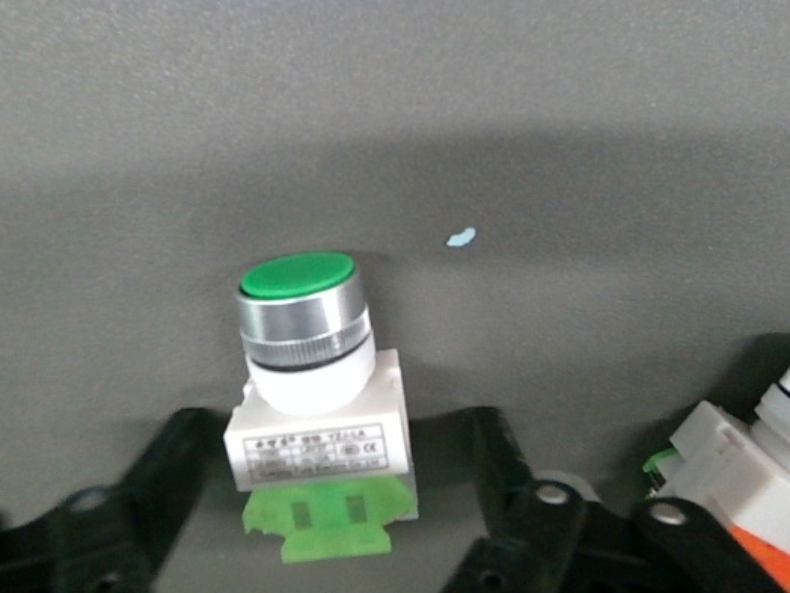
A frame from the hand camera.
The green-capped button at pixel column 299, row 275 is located 68 mm from the end effector's fingertips.
